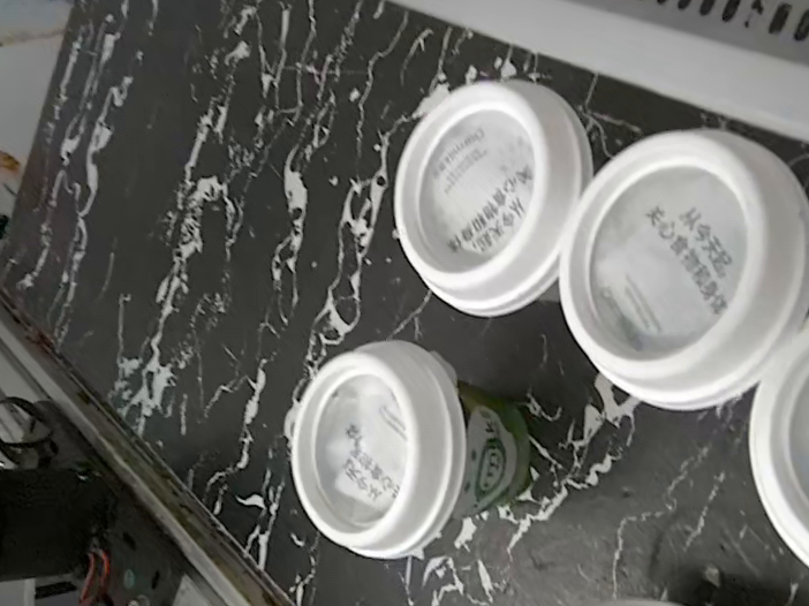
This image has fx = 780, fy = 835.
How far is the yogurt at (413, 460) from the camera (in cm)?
26.3
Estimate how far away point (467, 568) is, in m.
0.336
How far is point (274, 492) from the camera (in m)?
0.412
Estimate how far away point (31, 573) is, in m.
0.466
